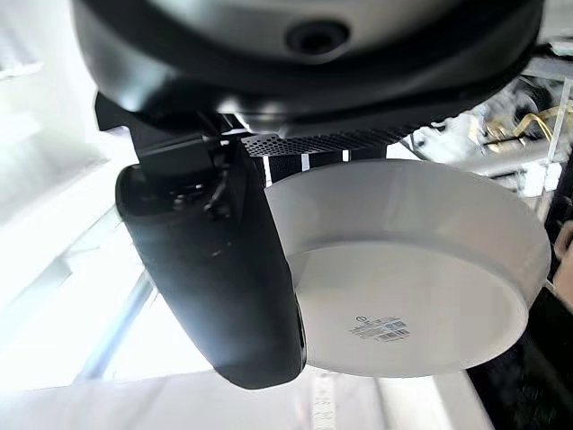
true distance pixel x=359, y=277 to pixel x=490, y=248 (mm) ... 54
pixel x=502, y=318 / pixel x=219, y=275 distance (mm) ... 140
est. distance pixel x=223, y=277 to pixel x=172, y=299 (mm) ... 14
